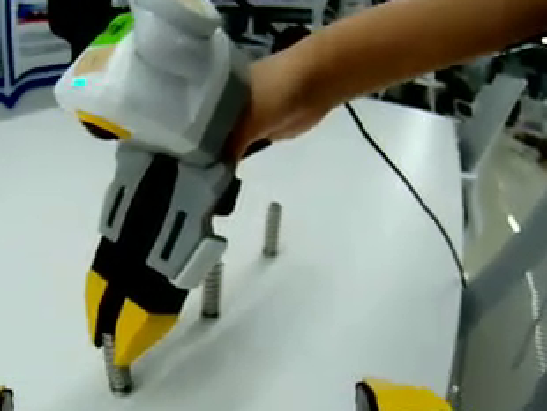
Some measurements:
Question: Along the optical axis, what's the offset from the surface at <96, 115> to the surface at <32, 179> (meters)?
Answer: 0.371 m.

Question: Need the farther of the surface at <434, 184> and the surface at <85, 184> from the camera.
Answer: The surface at <434, 184>.

Question: Need the closer of the surface at <52, 97> and the surface at <443, 175> to the camera.
Answer: The surface at <443, 175>.

Question: Please tell me the depth of the surface at <332, 311> as seen from the camera. Answer in meters.
Answer: 0.325 m.

Question: Checking: how far is the surface at <332, 311> from the surface at <443, 175> (meters)?
Answer: 0.527 m.

